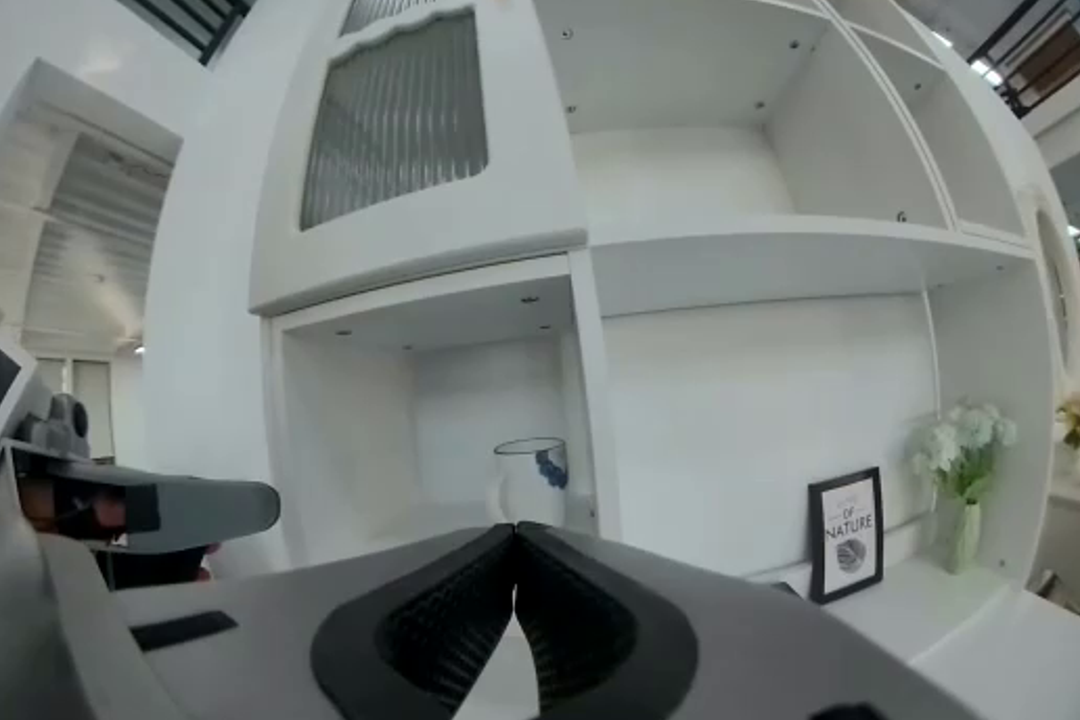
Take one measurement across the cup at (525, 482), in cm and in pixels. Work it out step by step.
Physical size ≈ 7.6 cm
Edge pixels: (492, 482), (568, 482)
Apparent size = 568 - 492 = 76 px
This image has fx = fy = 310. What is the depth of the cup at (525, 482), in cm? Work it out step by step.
Depth = focal length * physical size / apparent size = 310 * 7.6 / 76 = 31.0 cm
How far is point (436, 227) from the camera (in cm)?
20.2
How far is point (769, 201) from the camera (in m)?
0.401
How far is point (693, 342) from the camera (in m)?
0.413
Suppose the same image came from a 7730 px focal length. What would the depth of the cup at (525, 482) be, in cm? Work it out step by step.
Depth = focal length * physical size / apparent size = 7730 * 7.6 / 76 = 773.0 cm
